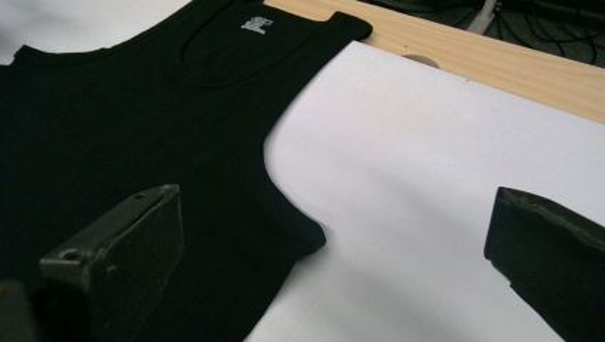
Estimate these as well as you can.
(1) What's the distance from my viewpoint to the point at x=390, y=317?
Solution: 16.4 cm.
(2) How far is the point at x=420, y=156 from where the picture was taken?
Solution: It's 21.8 cm away.
(3) how far away is the point at x=336, y=195 from the camera in this shot
Solution: The camera is 20.7 cm from the point at x=336, y=195.
(4) i need the depth for the point at x=534, y=43
Solution: Around 126.5 cm.
(5) Say how far the point at x=552, y=124 is from the point at x=375, y=237.
Solution: 15.8 cm or so.
(6) I want to know how far the point at x=375, y=237 is from the camera.
Solution: Maybe 18.9 cm.
(7) what depth is the point at x=552, y=124 at
Solution: The depth is 22.1 cm.
